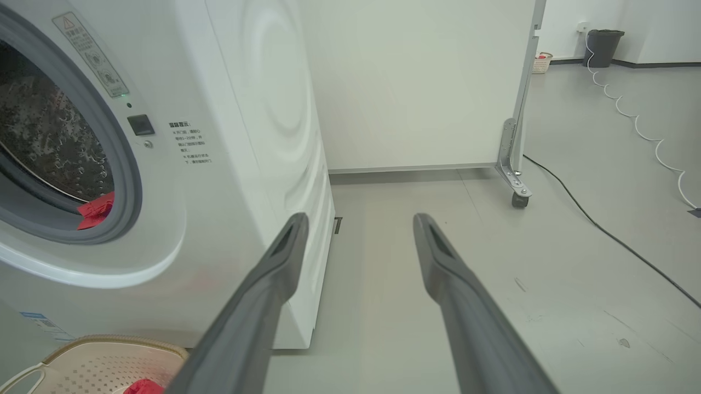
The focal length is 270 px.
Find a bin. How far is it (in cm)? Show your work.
Position in the image: (602, 39)
Endpoints: (585, 46), (615, 50)
Span in pixels = √((615 − 585)² + (50 − 46)²) = 30 px
Actual span ≈ 27.0 cm
Distance = focal length × actual span ÷ span in pixels = 270 × 27.0 ÷ 30 = 243.0 cm
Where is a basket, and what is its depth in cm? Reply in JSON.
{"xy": [101, 363], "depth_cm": 44.9}
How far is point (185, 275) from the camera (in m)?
0.38
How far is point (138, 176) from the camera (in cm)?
31.2
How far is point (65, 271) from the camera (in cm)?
41.6
